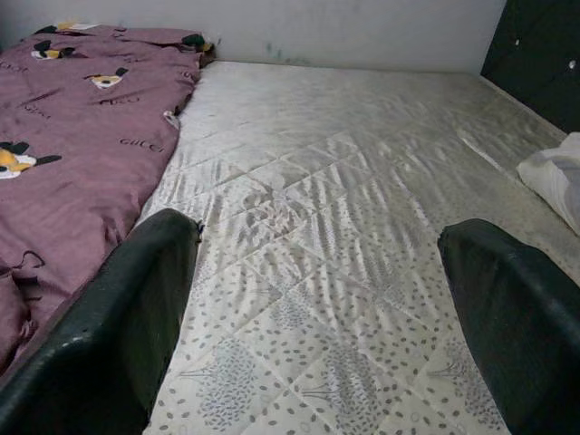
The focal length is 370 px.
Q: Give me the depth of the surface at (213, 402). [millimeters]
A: 416 millimeters
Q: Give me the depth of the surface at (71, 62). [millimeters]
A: 1157 millimeters
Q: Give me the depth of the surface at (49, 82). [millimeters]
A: 1039 millimeters
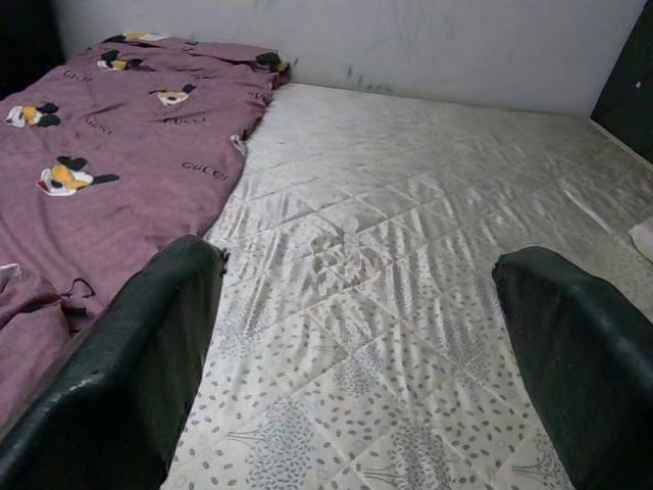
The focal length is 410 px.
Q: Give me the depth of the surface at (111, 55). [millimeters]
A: 1271 millimeters
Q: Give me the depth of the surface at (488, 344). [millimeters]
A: 577 millimeters
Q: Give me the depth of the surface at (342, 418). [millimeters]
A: 468 millimeters
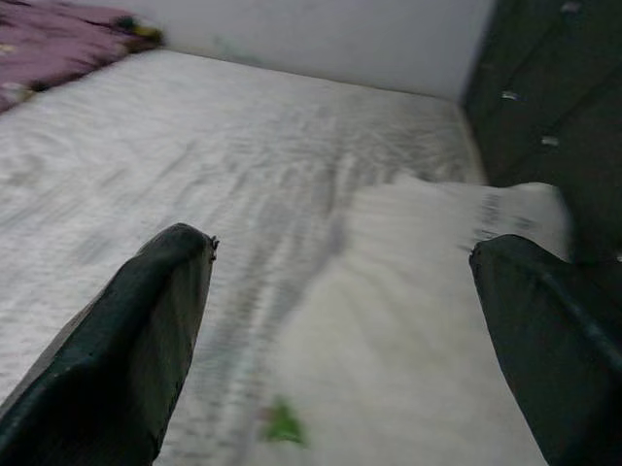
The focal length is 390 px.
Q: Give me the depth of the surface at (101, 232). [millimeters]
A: 622 millimeters
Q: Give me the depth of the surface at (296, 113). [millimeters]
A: 1089 millimeters
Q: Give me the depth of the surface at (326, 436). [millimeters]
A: 283 millimeters
